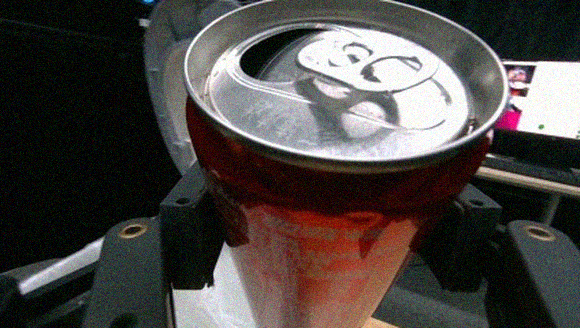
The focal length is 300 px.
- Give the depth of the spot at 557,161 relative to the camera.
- 142 centimeters.
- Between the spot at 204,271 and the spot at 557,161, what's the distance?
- 188 centimeters.
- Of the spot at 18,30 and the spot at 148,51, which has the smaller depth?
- The spot at 148,51.
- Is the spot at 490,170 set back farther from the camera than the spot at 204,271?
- Yes.
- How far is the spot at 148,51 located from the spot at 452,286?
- 29 centimeters.
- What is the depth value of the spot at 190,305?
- 32 centimeters.
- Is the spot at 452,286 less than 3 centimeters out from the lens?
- No.
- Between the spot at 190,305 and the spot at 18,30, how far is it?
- 115 centimeters.
